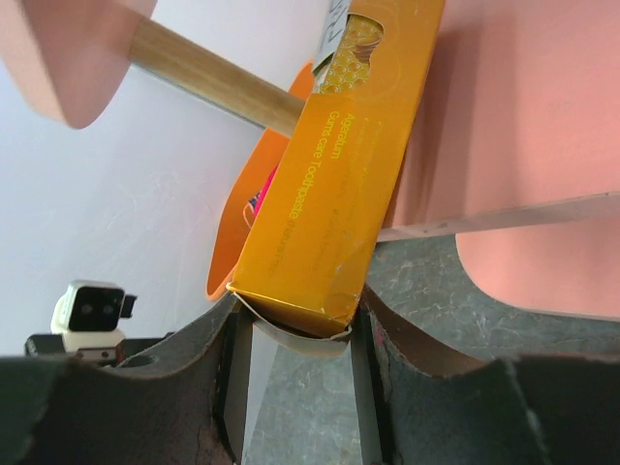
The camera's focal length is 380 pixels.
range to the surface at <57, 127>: 659 mm
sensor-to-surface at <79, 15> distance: 136 mm
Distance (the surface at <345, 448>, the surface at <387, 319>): 427 mm
